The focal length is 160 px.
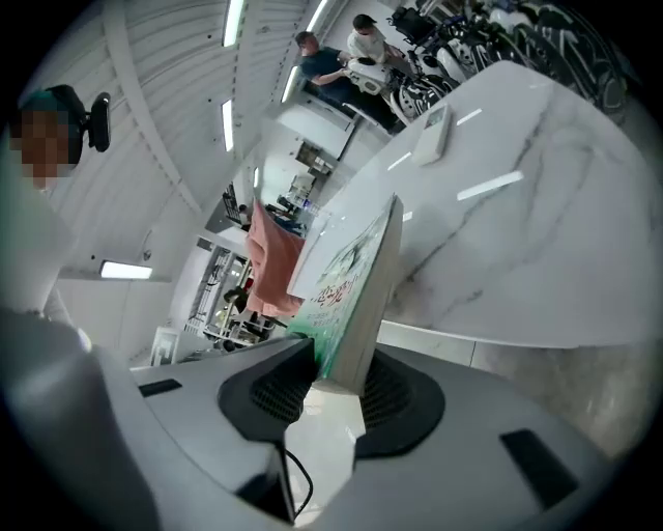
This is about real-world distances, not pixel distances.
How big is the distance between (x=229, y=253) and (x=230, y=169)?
2.649m

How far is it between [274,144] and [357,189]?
5631mm

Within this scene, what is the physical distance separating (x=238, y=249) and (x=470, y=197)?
4.336 metres

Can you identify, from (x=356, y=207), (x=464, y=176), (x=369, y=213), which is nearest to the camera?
(x=464, y=176)

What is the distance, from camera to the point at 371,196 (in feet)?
1.252

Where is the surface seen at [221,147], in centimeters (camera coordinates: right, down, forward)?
(-271.3, -280.0, 275.2)

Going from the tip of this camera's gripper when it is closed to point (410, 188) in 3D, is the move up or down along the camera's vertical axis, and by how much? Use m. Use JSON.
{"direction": "up", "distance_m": 0.188}

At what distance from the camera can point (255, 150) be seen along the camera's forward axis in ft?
14.327

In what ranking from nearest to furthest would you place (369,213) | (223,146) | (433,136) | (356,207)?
(433,136), (369,213), (356,207), (223,146)

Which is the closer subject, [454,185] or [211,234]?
[454,185]

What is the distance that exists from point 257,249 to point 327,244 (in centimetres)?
104.3

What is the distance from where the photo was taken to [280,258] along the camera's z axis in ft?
3.012

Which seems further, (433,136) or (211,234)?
(211,234)

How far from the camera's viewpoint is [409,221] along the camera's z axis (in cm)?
22.0

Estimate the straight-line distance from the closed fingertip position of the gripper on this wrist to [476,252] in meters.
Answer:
0.161

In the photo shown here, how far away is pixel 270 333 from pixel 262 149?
5.708 m

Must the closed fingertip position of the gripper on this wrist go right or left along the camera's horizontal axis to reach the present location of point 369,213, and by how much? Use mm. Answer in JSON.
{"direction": "right", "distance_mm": 91}

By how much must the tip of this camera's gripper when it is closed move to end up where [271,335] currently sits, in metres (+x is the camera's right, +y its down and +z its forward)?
(-1.247, 1.392, 2.776)

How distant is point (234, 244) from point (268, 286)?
355.6cm

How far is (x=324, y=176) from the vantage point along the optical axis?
5075 mm

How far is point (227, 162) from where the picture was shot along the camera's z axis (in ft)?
11.276

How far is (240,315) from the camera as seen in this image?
1.884 meters

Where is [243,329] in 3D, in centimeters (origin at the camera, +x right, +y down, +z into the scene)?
(-200.3, 145.3, 305.8)

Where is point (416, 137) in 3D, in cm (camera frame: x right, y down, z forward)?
(19.2, -29.3, 27.7)

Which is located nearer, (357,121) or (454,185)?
(454,185)

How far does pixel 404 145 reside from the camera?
1.029ft

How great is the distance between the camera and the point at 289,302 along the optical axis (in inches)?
34.27
